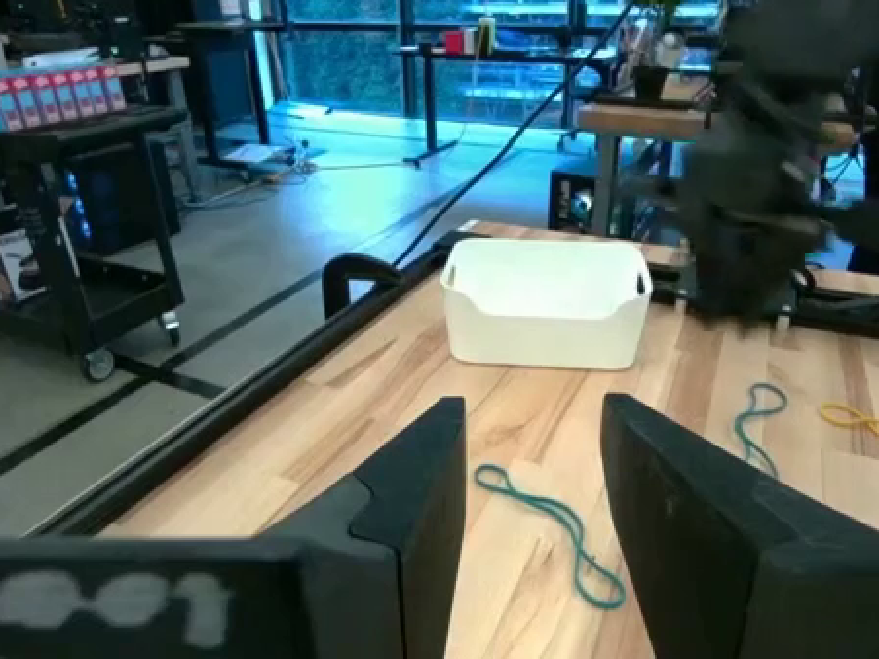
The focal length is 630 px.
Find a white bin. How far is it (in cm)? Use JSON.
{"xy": [544, 297], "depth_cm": 68.1}
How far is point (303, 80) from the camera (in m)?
5.199
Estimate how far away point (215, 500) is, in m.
0.447
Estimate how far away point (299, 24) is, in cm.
460.9
